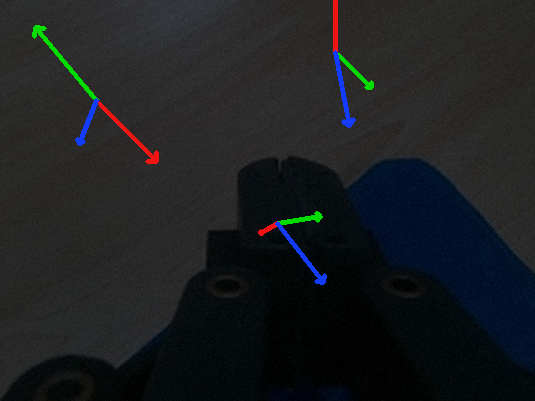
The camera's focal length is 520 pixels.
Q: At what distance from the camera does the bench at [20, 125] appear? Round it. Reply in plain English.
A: Approximately 8 inches.
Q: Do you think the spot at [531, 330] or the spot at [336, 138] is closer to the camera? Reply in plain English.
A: That's the spot at [531, 330].
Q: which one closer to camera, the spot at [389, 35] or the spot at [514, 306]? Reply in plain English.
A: The spot at [514, 306] is closest.
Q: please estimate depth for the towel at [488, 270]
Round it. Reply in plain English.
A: It's about 8 inches away.
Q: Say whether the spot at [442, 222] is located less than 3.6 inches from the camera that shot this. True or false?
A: False.
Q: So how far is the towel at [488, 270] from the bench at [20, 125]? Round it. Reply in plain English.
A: I'd say 8 inches.
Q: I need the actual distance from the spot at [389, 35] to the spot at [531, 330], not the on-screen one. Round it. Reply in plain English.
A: 6 inches
